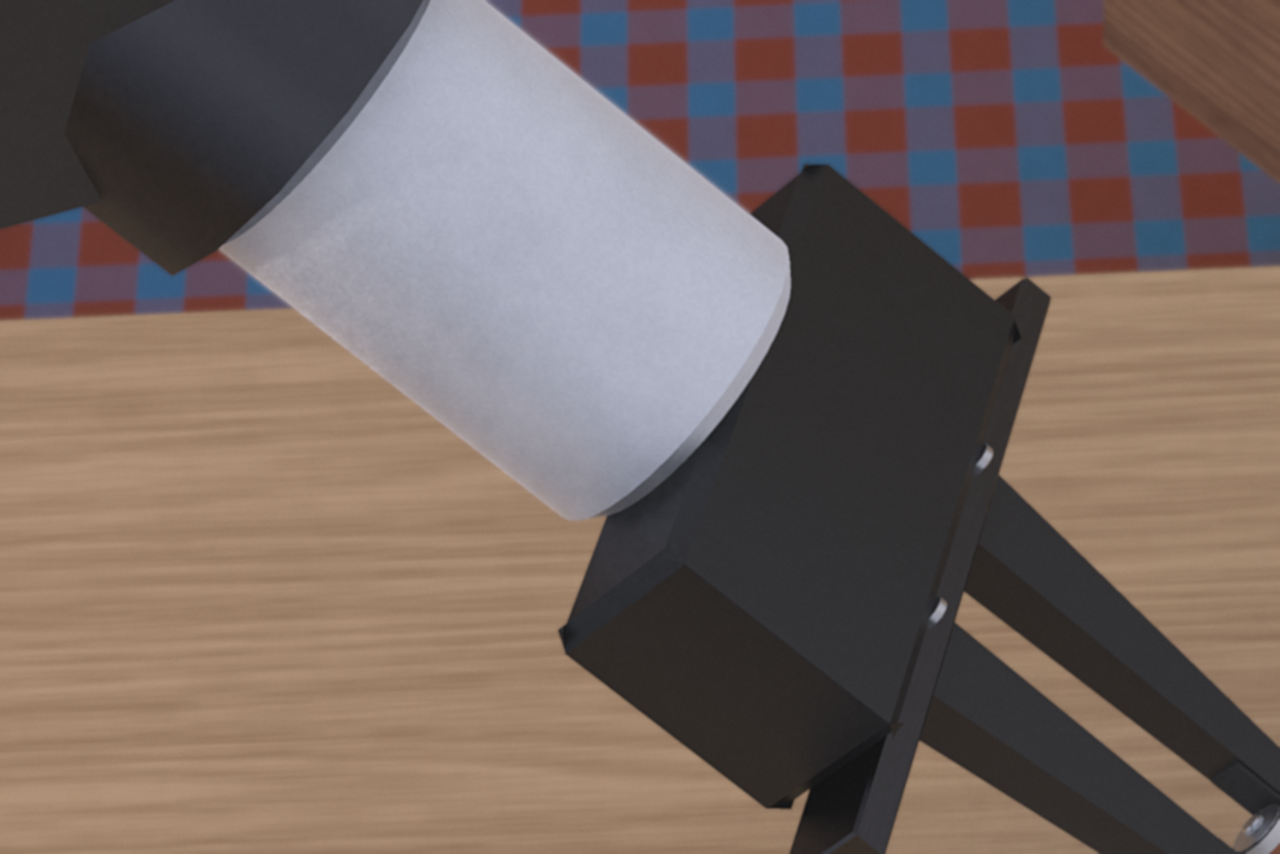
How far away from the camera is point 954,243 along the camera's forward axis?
2104 millimetres

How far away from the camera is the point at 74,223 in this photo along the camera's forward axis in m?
2.141

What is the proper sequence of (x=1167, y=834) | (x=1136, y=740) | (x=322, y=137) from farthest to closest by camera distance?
(x=1136, y=740) > (x=1167, y=834) > (x=322, y=137)

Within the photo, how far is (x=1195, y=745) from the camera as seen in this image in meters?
0.823

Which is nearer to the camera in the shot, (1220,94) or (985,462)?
(985,462)

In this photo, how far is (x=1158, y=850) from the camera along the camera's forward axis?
0.800m

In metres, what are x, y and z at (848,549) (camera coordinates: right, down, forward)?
(0.030, 0.017, 0.772)

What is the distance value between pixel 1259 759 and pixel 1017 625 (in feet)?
0.144

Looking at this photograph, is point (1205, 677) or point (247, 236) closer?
point (247, 236)

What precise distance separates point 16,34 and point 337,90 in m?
0.044

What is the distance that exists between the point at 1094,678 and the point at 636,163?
11.5 centimetres

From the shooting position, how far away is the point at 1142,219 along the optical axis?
210.7cm

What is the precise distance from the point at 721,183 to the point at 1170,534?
3.642 ft

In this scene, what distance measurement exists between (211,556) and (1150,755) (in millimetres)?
185

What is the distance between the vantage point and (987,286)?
3.535 ft

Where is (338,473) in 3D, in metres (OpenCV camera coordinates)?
(-0.059, 0.009, 1.055)

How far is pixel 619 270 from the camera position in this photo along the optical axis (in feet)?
2.490

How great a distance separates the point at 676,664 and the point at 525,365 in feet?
0.154

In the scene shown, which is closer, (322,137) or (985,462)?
(322,137)

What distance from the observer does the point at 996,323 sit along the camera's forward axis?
32.32 inches

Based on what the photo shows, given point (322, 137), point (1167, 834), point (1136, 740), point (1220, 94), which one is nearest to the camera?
point (322, 137)

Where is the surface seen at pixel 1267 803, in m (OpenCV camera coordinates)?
(0.095, 0.057, 0.826)

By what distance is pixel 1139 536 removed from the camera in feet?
3.386
